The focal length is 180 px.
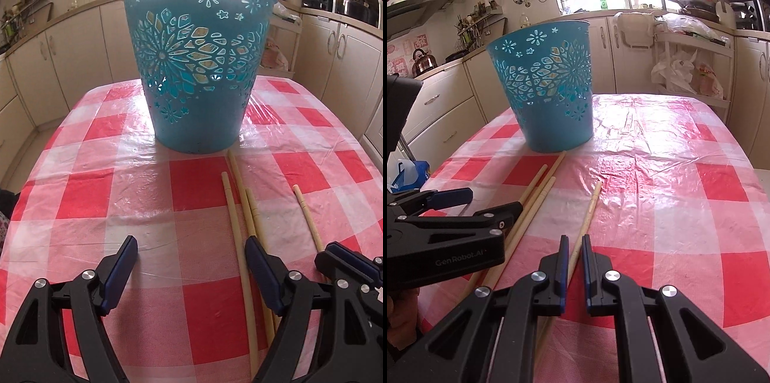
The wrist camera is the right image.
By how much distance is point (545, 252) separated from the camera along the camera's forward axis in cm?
13.0

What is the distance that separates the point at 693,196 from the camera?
0.472 feet

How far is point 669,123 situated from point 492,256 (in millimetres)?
285

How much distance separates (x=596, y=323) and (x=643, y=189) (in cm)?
11.9

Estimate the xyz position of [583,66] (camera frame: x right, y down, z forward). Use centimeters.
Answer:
(0.6, -13.8, 16.6)

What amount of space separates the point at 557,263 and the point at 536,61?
6.90 inches

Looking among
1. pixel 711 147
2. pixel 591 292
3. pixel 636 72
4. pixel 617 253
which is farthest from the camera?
pixel 636 72

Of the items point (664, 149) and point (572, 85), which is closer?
point (572, 85)

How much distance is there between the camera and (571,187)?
0.584 feet

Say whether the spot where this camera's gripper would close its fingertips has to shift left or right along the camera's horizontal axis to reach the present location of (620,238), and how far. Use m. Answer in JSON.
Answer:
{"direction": "right", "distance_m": 0.032}

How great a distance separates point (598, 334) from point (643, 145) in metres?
0.204

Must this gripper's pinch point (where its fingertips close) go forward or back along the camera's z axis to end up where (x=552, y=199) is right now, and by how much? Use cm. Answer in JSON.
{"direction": "forward", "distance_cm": 4.2}

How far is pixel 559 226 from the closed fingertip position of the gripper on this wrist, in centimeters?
2.6

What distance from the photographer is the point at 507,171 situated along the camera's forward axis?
218mm

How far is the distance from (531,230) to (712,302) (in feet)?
0.492

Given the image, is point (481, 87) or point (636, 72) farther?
point (481, 87)

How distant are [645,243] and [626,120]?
213mm

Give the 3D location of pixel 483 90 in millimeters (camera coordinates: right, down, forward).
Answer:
(-761, -823, 1152)

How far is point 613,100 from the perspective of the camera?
34.6 centimetres

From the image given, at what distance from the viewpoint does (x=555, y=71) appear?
6.02 inches

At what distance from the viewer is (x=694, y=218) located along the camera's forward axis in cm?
12.7

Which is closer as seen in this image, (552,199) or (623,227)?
(623,227)

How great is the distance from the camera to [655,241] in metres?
0.121

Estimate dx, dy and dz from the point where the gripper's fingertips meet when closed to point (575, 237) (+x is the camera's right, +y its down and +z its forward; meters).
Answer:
(-0.001, -0.006, 0.008)

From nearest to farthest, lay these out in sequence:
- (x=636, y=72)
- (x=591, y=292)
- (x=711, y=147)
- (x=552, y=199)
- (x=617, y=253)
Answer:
(x=591, y=292) → (x=617, y=253) → (x=552, y=199) → (x=711, y=147) → (x=636, y=72)

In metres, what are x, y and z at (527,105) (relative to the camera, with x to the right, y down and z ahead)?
(-0.057, -0.097, 0.181)

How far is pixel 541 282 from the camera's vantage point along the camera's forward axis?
7.2 centimetres
